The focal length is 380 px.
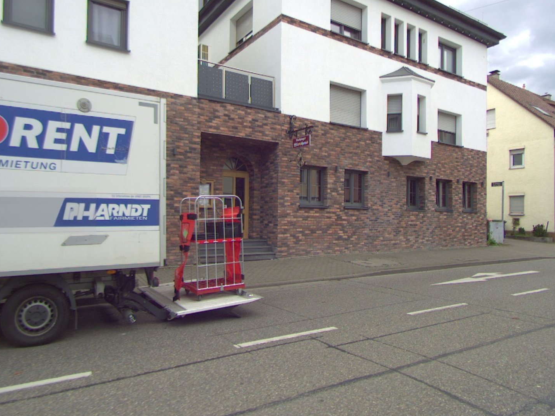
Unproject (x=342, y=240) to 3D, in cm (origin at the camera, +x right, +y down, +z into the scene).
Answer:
(221, 108, 1320)

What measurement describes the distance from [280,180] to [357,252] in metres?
3.47

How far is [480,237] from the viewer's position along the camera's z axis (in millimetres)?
18181

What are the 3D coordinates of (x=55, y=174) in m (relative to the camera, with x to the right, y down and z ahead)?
(-2.57, -0.37, 4.23)

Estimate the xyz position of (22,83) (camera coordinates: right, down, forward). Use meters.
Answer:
(-2.85, -1.34, 4.06)

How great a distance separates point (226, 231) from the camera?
5.89 metres

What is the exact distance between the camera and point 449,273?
9.95 metres

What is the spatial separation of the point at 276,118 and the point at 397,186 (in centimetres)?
587

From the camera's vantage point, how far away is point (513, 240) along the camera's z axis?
1970 cm

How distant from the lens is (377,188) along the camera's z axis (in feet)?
46.7

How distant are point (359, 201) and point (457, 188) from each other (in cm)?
579

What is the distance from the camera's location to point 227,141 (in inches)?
461

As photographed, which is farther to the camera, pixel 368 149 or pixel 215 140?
pixel 368 149

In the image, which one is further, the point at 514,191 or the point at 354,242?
the point at 514,191

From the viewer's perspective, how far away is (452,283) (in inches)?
334

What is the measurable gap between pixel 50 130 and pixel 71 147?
0.93 ft

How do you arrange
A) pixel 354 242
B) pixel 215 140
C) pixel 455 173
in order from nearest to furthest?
pixel 215 140
pixel 354 242
pixel 455 173

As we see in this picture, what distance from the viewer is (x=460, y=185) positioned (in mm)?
17776

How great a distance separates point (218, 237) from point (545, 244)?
18.8 meters

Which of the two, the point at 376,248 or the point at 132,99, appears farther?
the point at 376,248

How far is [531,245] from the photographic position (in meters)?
17.8

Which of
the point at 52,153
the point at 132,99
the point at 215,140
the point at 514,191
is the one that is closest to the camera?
the point at 52,153

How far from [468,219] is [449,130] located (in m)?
3.89
